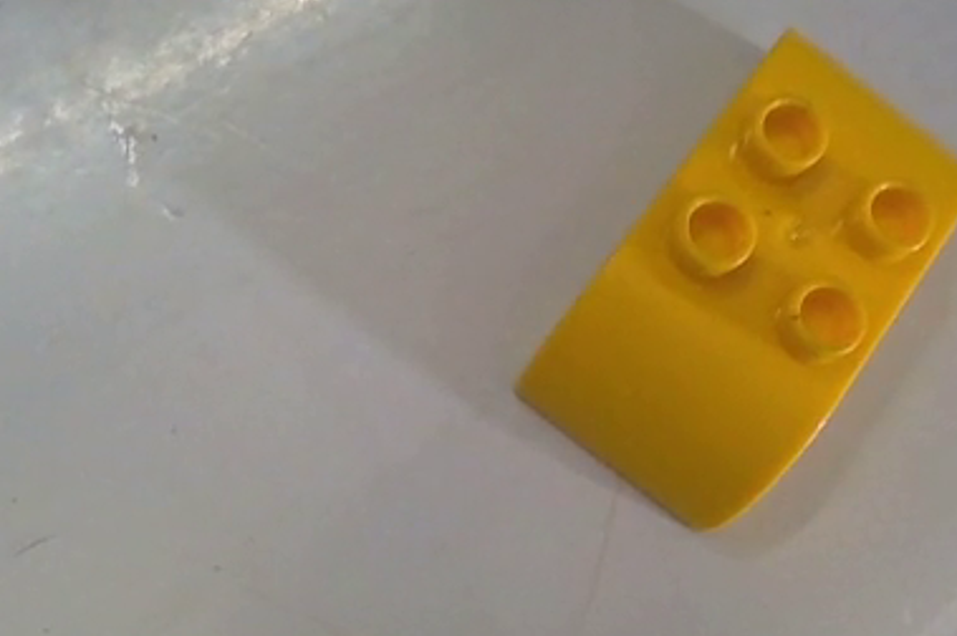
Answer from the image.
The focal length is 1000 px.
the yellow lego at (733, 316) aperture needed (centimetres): 3
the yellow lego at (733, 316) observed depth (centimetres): 12
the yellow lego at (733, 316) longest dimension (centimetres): 6
